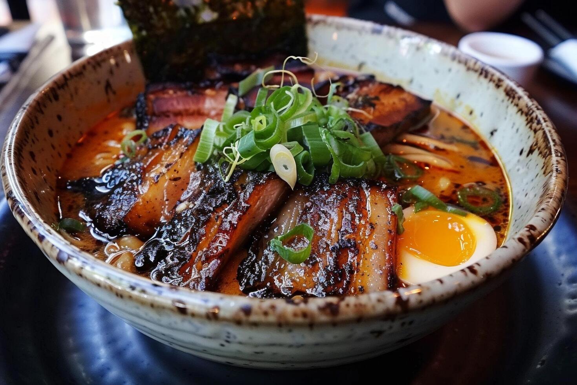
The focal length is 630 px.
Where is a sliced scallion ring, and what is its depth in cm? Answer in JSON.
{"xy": [431, 201], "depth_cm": 26.1}
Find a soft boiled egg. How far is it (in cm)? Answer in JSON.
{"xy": [440, 244], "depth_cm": 24.8}
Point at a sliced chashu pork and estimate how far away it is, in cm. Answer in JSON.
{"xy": [333, 243], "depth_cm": 22.6}
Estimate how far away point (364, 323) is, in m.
0.17
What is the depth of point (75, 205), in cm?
26.0
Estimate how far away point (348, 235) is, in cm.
22.8
